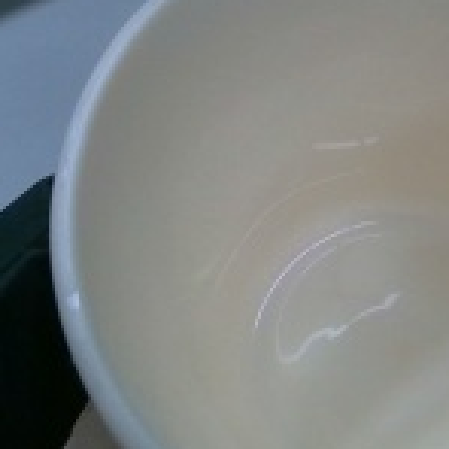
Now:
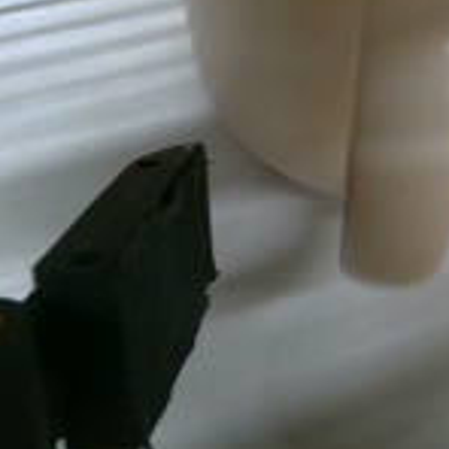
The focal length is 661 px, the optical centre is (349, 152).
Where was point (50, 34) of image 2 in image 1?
out of view
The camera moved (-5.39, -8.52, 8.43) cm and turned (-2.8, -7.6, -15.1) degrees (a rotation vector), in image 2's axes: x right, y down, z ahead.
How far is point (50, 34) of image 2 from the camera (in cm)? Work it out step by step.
Same point in image 1: out of view, so can't triangulate
Estimated depth: about 15.2 cm
